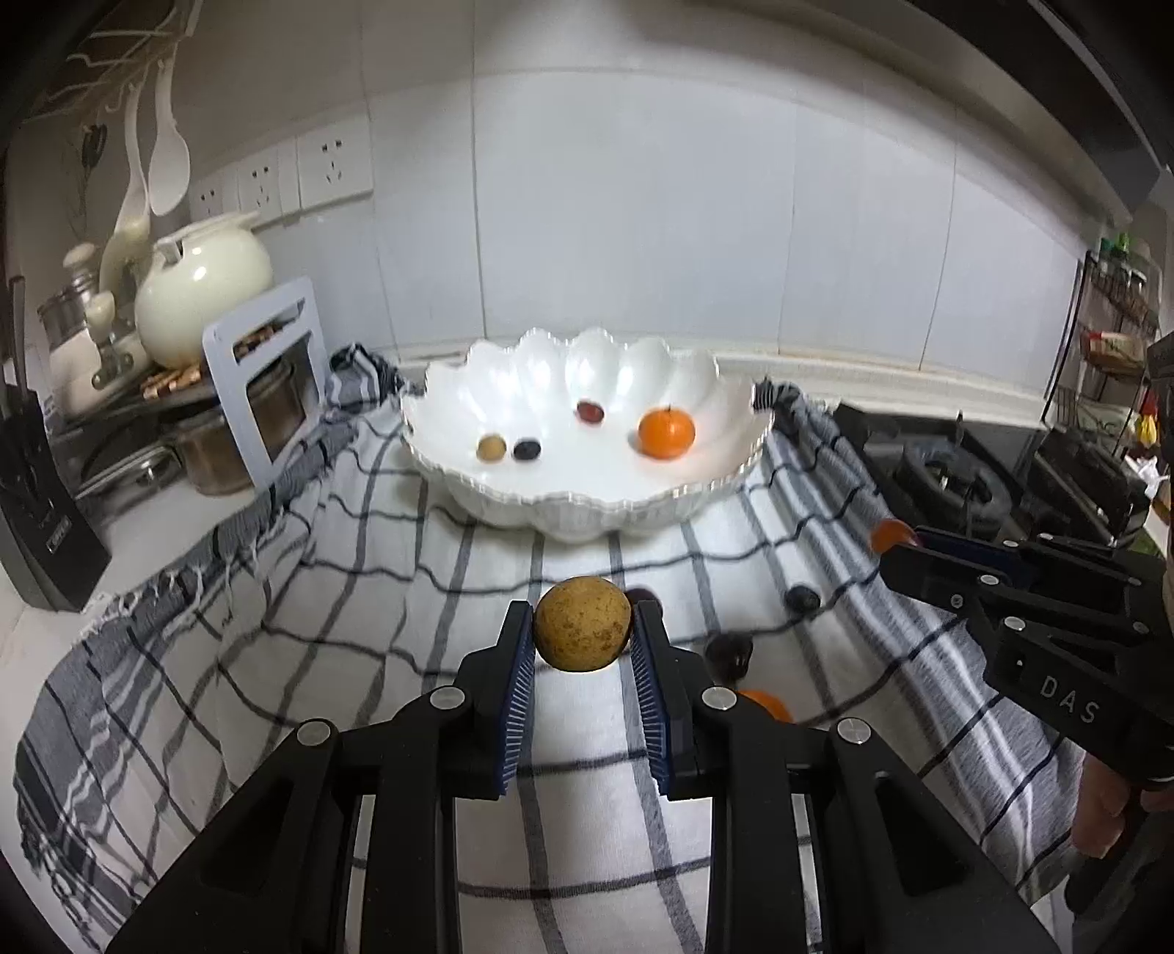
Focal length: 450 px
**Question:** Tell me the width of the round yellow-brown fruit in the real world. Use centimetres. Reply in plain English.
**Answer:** Looks like 2.4 centimeters.

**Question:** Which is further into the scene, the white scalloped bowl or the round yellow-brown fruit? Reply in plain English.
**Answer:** That would be the white scalloped bowl.

